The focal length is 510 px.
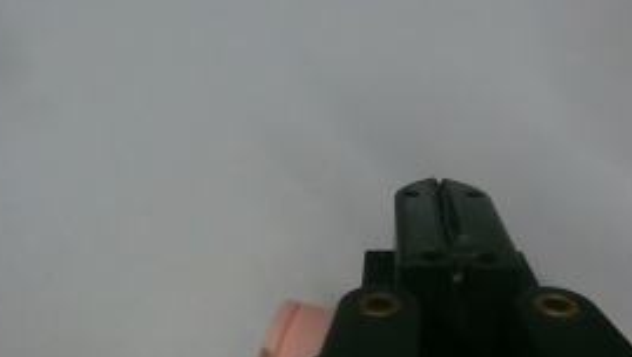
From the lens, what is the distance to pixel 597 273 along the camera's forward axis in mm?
132

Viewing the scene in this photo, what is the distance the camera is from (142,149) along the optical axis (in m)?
0.181

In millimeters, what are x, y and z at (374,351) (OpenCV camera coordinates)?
(7, 21, 62)

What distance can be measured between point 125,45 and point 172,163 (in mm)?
63

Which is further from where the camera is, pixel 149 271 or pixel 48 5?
pixel 48 5

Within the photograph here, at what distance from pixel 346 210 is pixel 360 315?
8.7cm

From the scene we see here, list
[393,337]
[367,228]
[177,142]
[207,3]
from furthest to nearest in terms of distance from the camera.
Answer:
[207,3]
[177,142]
[367,228]
[393,337]

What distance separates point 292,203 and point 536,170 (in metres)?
0.077

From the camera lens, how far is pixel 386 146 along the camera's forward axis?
0.166 metres

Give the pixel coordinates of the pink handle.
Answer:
[294,339]

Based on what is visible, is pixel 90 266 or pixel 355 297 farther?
pixel 90 266

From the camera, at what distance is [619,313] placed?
12.6cm

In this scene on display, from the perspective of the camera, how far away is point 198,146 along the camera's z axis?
17.8 cm

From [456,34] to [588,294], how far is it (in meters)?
0.107

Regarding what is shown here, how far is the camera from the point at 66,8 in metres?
0.229

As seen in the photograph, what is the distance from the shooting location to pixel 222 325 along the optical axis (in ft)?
0.470

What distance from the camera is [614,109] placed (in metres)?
0.160

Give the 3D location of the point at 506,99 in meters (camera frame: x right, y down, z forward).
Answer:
(0.065, -0.027, 0.169)
